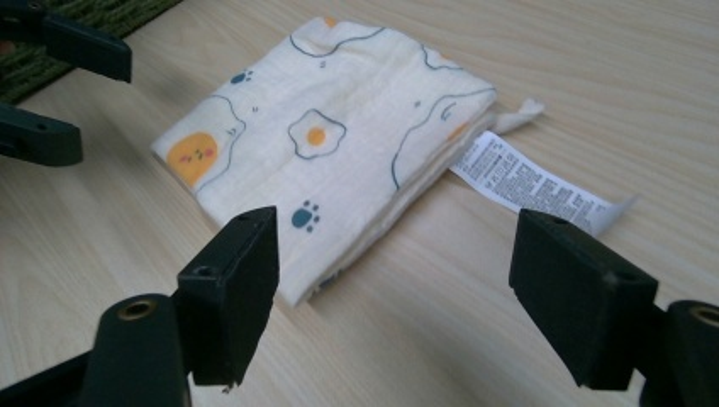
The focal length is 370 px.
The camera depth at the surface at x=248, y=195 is 7.4 in.
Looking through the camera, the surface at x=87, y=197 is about 8.9 in away.
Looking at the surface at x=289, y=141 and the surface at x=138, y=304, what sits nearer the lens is the surface at x=138, y=304.
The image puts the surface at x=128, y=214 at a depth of 8.4 in.
